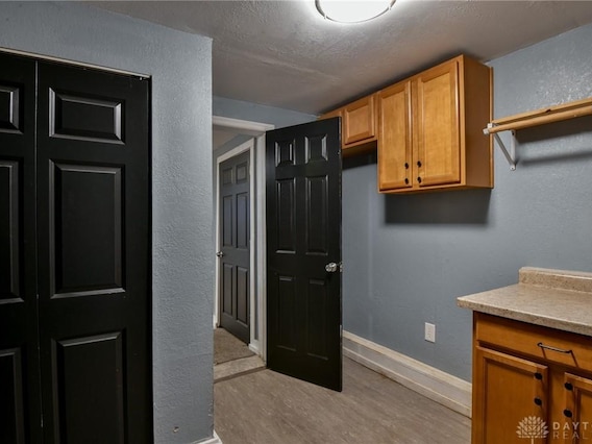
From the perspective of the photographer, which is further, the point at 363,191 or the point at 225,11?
the point at 363,191

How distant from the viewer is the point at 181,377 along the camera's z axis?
175 cm

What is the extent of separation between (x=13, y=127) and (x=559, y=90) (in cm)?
267

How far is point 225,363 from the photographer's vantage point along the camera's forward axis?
2.96 m

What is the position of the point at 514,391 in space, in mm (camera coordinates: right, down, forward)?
(922, 714, 1399)

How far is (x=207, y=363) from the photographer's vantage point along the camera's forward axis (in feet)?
5.94

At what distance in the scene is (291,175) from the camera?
105 inches

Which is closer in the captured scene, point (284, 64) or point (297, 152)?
point (284, 64)

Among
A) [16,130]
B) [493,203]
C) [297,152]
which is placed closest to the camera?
[16,130]

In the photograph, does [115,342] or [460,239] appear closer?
[115,342]

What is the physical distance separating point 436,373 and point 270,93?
241 cm

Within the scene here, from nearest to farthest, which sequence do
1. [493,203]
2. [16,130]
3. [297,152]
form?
[16,130] < [493,203] < [297,152]

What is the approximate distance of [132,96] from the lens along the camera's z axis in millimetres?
1639

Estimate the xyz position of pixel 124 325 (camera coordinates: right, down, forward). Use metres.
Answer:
(-0.83, 0.50, 1.63)

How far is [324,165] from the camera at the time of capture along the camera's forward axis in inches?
97.8

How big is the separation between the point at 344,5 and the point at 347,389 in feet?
7.87

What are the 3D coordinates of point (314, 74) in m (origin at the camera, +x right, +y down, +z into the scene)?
(0.13, -1.02, 2.30)

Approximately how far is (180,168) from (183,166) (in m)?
0.02

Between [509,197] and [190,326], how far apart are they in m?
1.99

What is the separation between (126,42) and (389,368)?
109 inches

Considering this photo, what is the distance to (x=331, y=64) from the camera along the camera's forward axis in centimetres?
214

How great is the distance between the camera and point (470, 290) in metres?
2.20

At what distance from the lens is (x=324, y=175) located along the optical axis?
2.49 m
